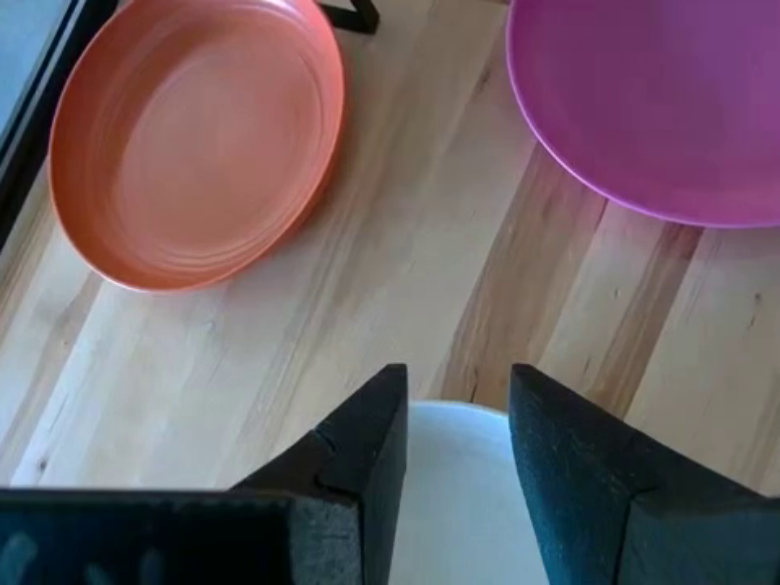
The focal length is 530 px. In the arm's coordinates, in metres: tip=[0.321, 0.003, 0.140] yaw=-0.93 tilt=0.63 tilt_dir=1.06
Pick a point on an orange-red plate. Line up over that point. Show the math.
Orange-red plate: pixel (197, 127)
Spot straight below the gripper: (527, 403)
Offset right in the picture ≈ -0.194 m
Offset up in the picture ≈ 0.170 m
Picture right, in the arm's axes = (cos(yaw), sin(yaw)) = (cos(-0.93), sin(-0.93)) = (0.598, -0.802)
Picture up, in the arm's axes = (-sin(yaw), cos(yaw)) = (0.802, 0.598)
Move = offset right × picture right + offset up × picture up = -0.194 × (0.598, -0.802) + 0.170 × (0.802, 0.598) = (0.020, 0.257) m
Target = tip + move = (0.321, 0.003) + (0.020, 0.257) = (0.341, 0.260) m
Distance to move = √(0.020² + 0.257²) = 0.258 m
Already lined up (within 0.02 m)? 0.258 ≥ 0.02, so no
